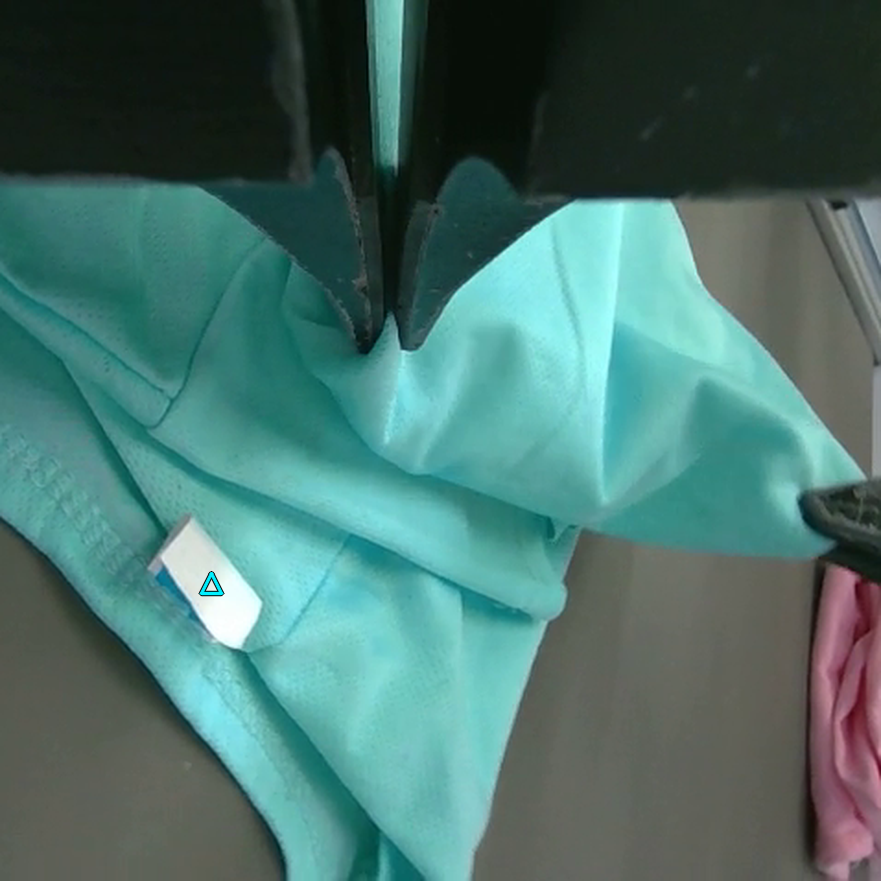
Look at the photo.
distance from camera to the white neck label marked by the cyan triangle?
Roughly 138 mm
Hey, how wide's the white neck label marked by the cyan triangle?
Roughly 11 mm
